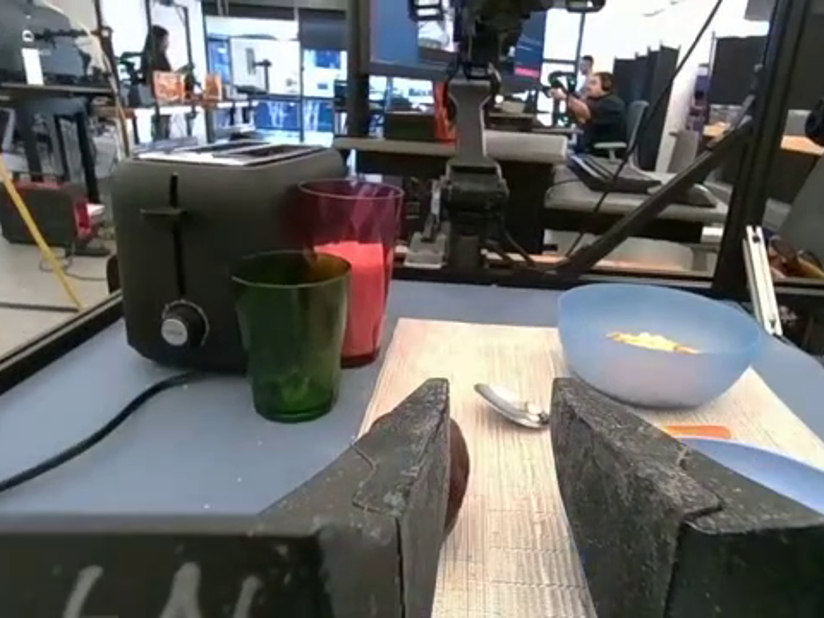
the placemat at (510, 569) vertical offset from gripper line, gripper frame (centimeters; use signs: + is up)	-17.4
jaw tip to the green cup at (304, 383) distance (centimeters)	32.0
forward distance from the fingertips along the gripper's pointing direction to the placemat at (510, 569) (centimeters)	13.6
lateral correction for the placemat at (510, 569)	right
